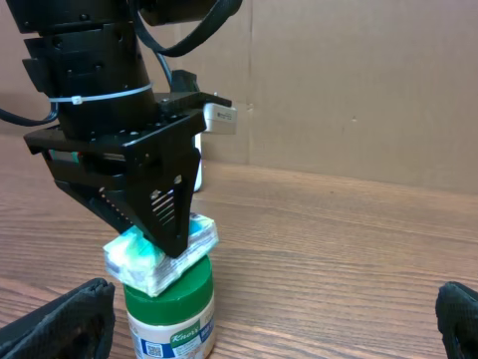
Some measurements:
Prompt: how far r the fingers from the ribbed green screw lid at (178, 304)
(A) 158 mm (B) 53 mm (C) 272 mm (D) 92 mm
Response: (A) 158 mm

